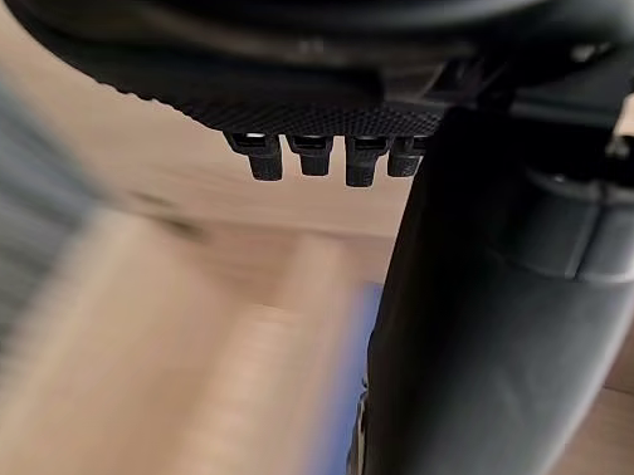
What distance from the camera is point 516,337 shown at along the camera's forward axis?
45 millimetres

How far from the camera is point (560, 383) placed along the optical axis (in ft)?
0.153

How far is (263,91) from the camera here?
0.186ft

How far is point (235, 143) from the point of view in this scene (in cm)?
12.3

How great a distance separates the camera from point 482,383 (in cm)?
4.9

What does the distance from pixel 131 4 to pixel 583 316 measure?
0.064 meters

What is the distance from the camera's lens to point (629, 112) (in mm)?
211

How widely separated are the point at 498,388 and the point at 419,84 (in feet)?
0.139

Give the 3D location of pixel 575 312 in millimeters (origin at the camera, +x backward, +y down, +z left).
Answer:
(-43, 9, -31)

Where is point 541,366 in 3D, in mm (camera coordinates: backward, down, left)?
(-46, 16, -29)

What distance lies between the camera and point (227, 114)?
0.081 meters

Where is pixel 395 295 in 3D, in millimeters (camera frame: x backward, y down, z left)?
(-60, 9, -13)

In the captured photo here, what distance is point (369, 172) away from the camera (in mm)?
155

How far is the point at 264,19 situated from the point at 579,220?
0.042 m

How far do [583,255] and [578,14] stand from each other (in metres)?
0.027

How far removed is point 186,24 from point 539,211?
4.6 cm

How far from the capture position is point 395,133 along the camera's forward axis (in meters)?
0.088

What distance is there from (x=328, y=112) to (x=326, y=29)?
29 millimetres
